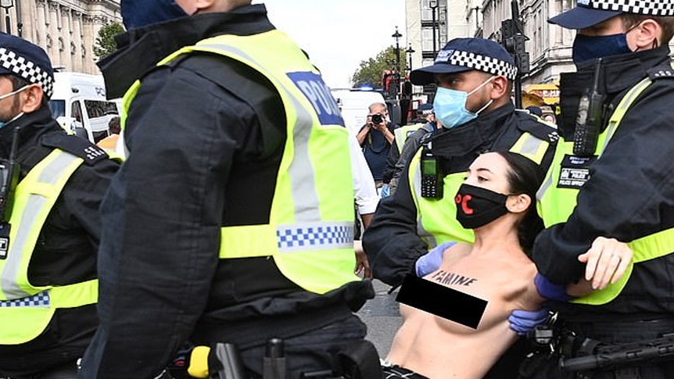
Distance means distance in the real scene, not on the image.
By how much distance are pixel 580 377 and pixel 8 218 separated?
1.94 m

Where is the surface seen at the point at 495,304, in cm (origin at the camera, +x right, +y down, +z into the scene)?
(54, 40, 312)

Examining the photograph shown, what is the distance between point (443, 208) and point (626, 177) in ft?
5.00

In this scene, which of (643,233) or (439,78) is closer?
(643,233)

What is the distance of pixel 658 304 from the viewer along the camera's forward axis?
285cm

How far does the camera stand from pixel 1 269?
9.64 feet

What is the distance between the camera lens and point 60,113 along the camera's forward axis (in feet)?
64.3

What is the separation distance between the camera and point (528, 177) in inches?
135

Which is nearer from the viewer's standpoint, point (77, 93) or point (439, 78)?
point (439, 78)

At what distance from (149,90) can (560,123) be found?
5.29 ft

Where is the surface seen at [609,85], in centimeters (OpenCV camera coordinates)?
(89, -34, 299)

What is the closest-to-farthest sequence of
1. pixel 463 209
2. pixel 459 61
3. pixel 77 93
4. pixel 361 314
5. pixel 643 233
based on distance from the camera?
pixel 643 233
pixel 463 209
pixel 459 61
pixel 361 314
pixel 77 93

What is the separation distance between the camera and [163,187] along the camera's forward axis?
1.92m

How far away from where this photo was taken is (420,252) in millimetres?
3984

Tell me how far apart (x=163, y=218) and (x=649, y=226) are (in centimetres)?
146

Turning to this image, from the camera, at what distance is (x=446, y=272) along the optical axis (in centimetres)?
336

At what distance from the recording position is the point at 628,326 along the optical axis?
2.88 metres

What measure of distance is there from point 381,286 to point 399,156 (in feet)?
5.19

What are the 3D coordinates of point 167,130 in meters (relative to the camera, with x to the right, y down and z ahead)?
(-0.37, -0.13, 1.94)

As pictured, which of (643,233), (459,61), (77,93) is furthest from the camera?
(77,93)

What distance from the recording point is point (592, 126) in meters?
2.93

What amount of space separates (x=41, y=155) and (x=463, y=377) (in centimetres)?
162

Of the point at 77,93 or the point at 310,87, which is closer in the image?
the point at 310,87
